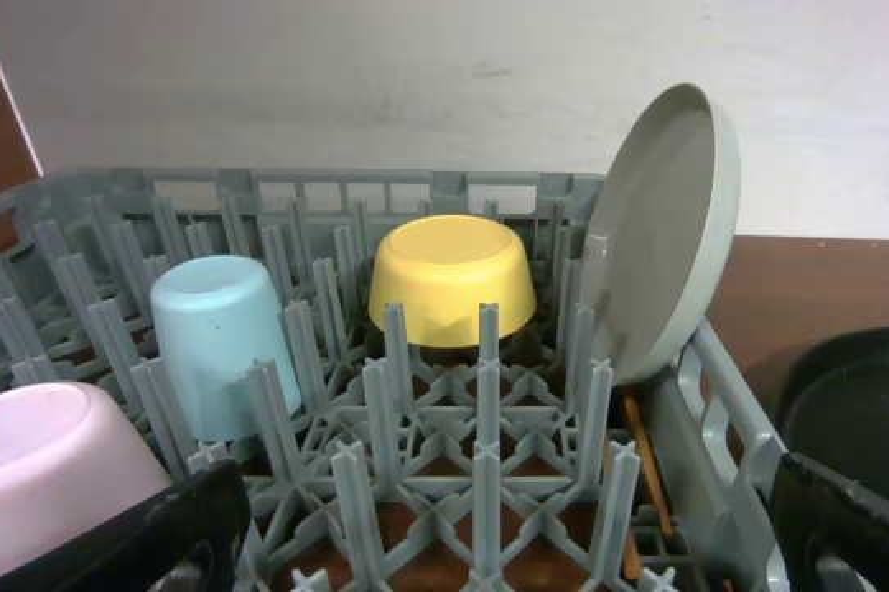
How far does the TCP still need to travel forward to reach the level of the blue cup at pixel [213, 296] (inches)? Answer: About 6.4 inches.
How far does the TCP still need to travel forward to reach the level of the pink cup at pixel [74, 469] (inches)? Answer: About 2.4 inches.
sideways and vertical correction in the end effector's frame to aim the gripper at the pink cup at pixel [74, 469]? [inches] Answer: Left 5.7 inches / down 2.3 inches.
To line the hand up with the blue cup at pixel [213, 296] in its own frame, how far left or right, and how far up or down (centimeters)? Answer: Left 14.7 centimeters / down 4.3 centimeters.
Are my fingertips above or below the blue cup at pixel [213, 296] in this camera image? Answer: Below.
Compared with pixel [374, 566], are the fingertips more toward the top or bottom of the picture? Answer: Top.
